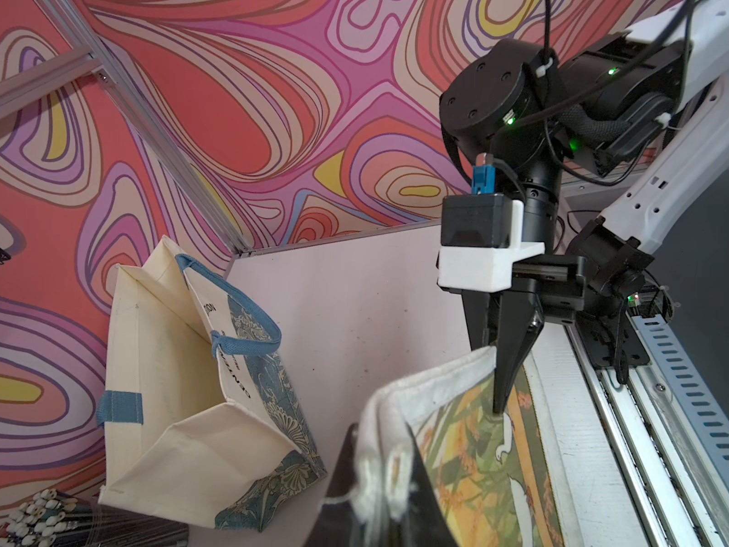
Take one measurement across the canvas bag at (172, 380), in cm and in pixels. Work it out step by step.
Physical span ≈ 25.8 cm
Endpoints: (106, 371), (295, 397)
Span in pixels = √((295 - 106)² + (397 - 371)²) = 191 px
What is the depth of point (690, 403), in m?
0.386
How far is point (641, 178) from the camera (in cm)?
36.9
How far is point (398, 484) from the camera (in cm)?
6.9
